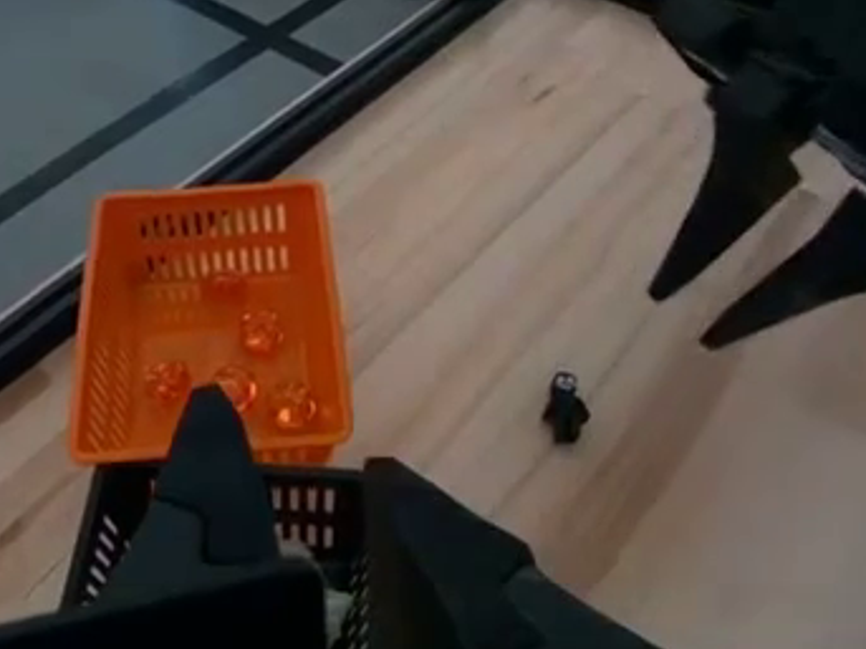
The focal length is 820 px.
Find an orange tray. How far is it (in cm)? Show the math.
Position in the image: (112, 327)
Opposite edges: (80, 323), (342, 320)
Size in the image = √((342 - 80)² + (323 - 320)²) = 262 px
Real size ≈ 11.6 cm
Depth = focal length · real size / size in the image = 820 · 11.6 / 262 = 36.3 cm
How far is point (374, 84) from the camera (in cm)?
54.6
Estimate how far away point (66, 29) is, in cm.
217.8
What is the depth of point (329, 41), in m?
2.130
